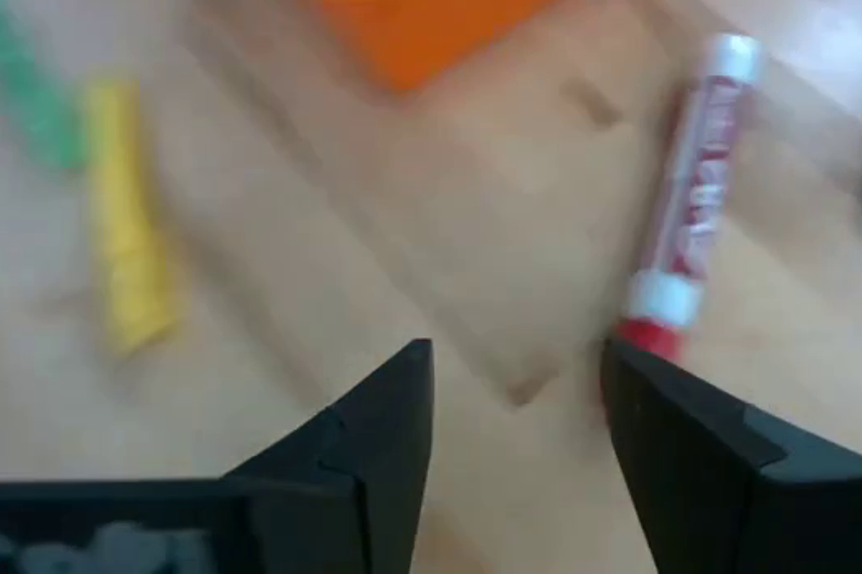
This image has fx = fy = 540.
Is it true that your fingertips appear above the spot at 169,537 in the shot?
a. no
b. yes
b
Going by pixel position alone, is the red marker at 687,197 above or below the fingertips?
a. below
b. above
b
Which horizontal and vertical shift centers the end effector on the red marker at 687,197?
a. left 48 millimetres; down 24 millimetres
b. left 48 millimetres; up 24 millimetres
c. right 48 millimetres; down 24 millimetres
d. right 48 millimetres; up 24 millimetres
d
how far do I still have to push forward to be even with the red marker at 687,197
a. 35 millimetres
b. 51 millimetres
b
